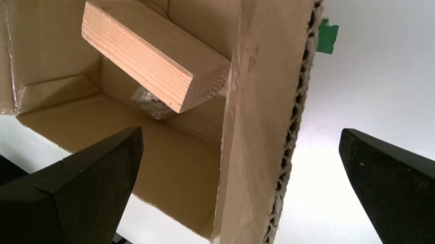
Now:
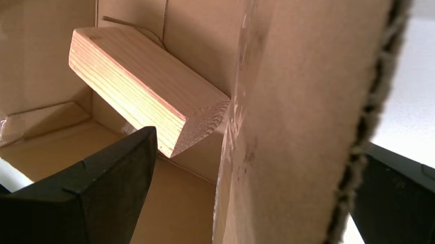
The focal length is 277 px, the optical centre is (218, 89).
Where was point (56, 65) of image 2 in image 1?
[67, 39]
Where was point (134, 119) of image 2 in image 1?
[146, 80]
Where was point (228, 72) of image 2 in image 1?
[229, 38]
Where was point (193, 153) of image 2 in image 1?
[198, 117]
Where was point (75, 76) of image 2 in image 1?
[87, 48]
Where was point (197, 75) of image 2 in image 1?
[200, 42]
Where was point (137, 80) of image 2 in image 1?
[147, 43]
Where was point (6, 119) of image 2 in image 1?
[24, 88]
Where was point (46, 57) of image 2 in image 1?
[58, 31]
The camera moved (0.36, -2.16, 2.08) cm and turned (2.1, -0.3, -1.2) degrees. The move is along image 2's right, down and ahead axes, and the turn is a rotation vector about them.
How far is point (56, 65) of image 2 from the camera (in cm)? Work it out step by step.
Match in image 1: (67, 39)
Lens distortion: small
Without the rotation = (67, 39) rotated by (-2.1, 0.3, 1.2) degrees = (71, 46)
Disparity in y = 46 - 65 = -19 px
Pixels from centre = 46 - 89 = -43 px
Depth = (focal length * move down - pixels from centre * move ahead) / disparity = (277 * (-2.16) - (-43) * 2.08) / (-19) = (-598.32 - (-89.44)) / (-19) = -508.88 / (-19) = 26.8 cm
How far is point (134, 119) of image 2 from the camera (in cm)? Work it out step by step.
Match in image 1: (146, 80)
Lens distortion: small
Without the rotation = (146, 80) rotated by (-2.1, 0.3, 1.2) degrees = (148, 89)
Disparity in y = 89 - 119 = -30 px
Pixels from centre = 89 - 89 = 0 px
Depth = (focal length * move down - pixels from centre * move ahead) / disparity = (277 * (-2.16) - 0 * 2.08) / (-30) = (-598.32 - 0) / (-30) = -598.32 / (-30) = 19.9 cm
